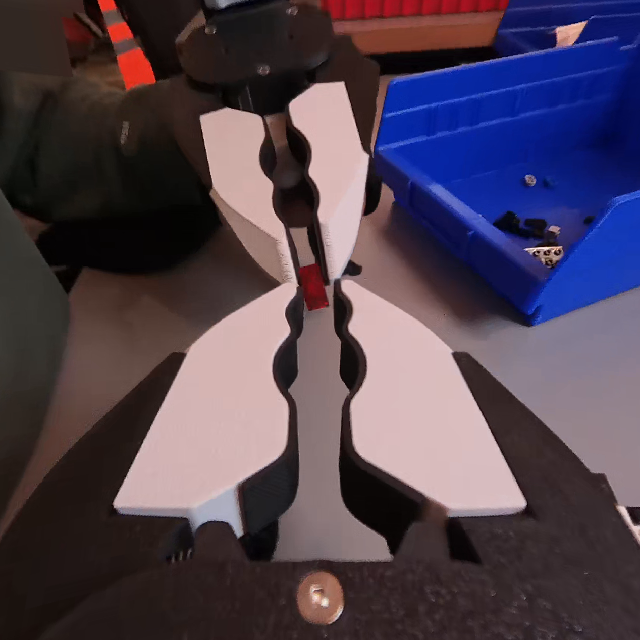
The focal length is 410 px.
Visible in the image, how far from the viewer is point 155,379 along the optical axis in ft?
0.290

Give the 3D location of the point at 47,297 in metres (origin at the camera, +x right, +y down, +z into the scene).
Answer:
(-0.180, -0.015, 0.269)

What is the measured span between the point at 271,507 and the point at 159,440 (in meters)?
0.024

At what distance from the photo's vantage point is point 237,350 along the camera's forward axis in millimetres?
97

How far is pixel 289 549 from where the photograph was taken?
0.187 meters

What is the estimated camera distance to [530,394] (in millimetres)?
236

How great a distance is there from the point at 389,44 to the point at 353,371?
2.267 feet

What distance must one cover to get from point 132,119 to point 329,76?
8.15 inches

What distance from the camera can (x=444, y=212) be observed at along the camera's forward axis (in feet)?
0.946

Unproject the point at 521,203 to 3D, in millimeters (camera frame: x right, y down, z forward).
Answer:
(184, -107, 370)

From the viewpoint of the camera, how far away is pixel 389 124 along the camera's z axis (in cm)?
34.4

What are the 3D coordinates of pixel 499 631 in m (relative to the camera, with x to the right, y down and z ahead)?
(0.021, 0.036, 0.047)

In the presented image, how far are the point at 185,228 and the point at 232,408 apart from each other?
29.9 cm

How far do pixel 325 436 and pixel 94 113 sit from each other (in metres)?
0.306

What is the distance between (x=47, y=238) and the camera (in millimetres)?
346

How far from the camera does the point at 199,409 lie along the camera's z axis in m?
0.081

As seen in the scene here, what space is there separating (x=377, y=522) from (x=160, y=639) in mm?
39

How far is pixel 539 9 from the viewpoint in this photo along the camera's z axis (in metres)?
0.597
